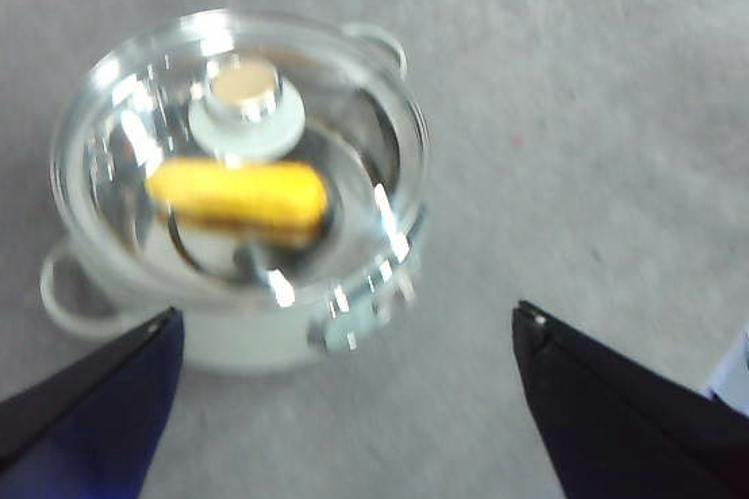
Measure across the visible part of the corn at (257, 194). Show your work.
Real size ≈ 13.2 cm
Edge pixels: (147, 190), (326, 198)
Size in the image = √((326 - 147)² + (198 - 190)²) = 179 px
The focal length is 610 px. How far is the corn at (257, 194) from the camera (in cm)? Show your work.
Depth = focal length × real size / size in the image = 610 × 13.2 / 179 = 45.0 cm
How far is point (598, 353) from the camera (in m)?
0.10
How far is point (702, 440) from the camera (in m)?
0.08
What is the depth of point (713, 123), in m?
0.62
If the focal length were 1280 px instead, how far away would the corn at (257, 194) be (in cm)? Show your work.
Depth = focal length × real size / size in the image = 1280 × 13.2 / 179 = 94.4 cm
